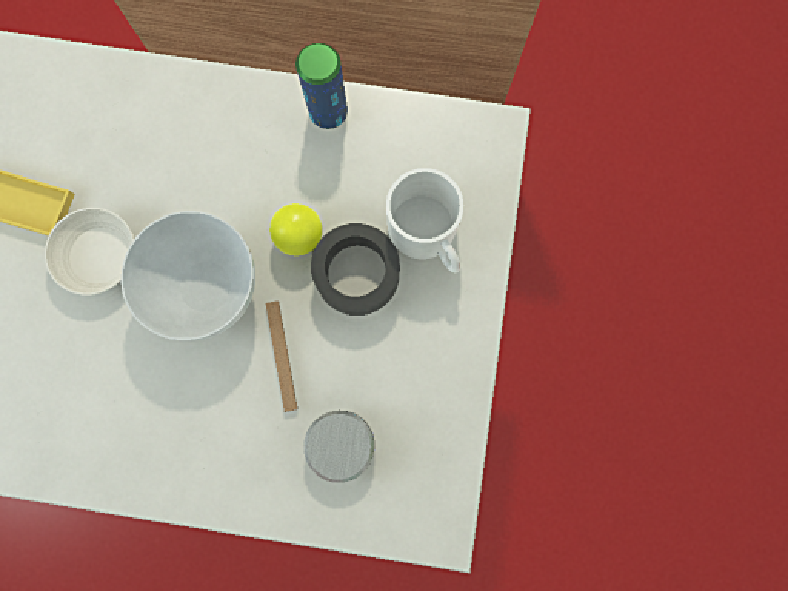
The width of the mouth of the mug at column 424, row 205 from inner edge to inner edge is 8.3 cm.
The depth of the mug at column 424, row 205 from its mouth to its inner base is 8.9 cm.
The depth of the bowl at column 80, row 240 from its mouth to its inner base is 2.7 cm.
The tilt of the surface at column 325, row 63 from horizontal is 0 degrees.
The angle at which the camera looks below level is 80 degrees.
